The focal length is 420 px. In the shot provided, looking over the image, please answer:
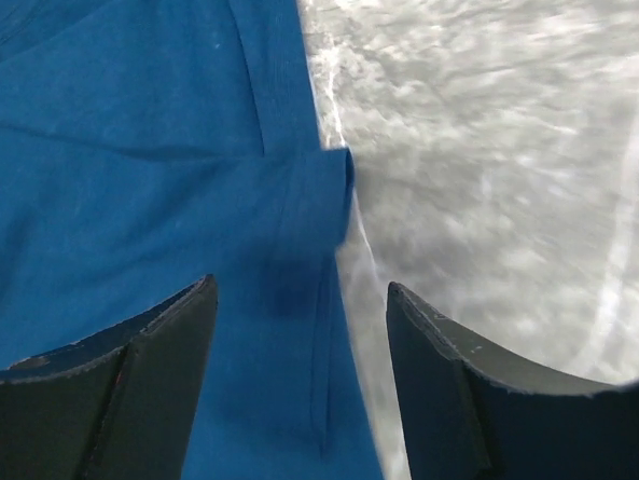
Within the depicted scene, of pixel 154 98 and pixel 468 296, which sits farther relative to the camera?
pixel 468 296

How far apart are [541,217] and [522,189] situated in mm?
17

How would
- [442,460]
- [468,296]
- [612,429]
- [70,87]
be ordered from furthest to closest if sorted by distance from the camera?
[468,296] → [70,87] → [442,460] → [612,429]

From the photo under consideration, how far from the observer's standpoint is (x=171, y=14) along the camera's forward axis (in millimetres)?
182

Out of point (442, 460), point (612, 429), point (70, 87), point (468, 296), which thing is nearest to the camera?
point (612, 429)

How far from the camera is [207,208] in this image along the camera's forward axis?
190 millimetres

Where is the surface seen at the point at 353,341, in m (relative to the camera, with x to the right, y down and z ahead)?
(0.017, 0.049, 0.204)

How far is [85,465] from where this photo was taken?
69 mm

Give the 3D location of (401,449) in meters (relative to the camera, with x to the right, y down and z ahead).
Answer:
(0.041, 0.105, 0.210)

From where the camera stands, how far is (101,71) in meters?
0.181

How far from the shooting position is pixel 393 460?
8.27 inches

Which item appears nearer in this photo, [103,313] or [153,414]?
[153,414]

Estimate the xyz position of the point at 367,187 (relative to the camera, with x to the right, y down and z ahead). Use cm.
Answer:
(2.3, -2.5, 19.9)

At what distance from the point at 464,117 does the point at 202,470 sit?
211mm

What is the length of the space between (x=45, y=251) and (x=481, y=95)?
21.4 cm

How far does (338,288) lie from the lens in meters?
0.201

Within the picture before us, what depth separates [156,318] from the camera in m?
0.102

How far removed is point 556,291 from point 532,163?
6.5 cm

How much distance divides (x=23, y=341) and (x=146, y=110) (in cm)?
11.8

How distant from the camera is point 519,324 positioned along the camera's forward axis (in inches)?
8.28

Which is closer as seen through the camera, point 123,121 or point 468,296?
point 123,121

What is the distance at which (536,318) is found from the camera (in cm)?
21.1

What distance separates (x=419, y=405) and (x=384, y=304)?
0.341 ft
